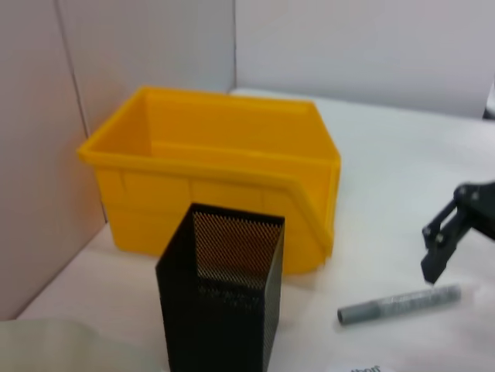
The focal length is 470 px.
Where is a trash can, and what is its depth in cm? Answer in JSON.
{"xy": [224, 159], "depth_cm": 52.2}
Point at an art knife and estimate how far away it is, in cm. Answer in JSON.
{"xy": [398, 304], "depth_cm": 40.6}
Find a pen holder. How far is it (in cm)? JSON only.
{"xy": [223, 291], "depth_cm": 29.5}
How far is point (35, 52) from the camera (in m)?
0.370
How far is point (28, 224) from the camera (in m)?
0.400
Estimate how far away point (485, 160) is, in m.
0.613
